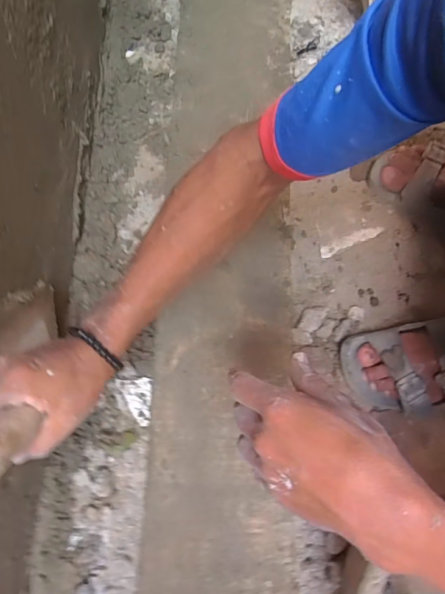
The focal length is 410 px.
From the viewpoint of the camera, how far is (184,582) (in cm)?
46.3

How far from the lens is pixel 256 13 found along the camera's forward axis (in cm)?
64.1

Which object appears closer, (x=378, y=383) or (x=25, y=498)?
(x=25, y=498)

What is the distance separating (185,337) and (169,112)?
14.45 inches

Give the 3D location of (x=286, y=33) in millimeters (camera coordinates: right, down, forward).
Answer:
(100, -411, 630)

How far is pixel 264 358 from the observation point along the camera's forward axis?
1.710ft

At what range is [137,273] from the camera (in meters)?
0.368

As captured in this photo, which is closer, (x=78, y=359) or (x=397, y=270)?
(x=78, y=359)

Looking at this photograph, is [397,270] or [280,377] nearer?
[280,377]

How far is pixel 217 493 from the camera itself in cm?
48.8

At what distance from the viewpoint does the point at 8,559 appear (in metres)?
0.434

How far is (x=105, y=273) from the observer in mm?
582

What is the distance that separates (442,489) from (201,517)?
0.297 metres

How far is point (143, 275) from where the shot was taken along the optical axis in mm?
366

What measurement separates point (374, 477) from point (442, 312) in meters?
0.431

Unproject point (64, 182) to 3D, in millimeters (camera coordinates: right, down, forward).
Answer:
(-205, -149, 532)

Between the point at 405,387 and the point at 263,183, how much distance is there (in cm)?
31.4

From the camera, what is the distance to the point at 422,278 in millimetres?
582

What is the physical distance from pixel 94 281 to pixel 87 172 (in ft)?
0.537

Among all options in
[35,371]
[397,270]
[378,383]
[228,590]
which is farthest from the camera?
[397,270]

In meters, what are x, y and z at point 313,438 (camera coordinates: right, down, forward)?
(0.054, 0.085, 0.246)

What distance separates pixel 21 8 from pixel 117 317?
1.052 feet

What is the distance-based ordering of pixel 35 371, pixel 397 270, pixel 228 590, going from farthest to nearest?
1. pixel 397 270
2. pixel 228 590
3. pixel 35 371
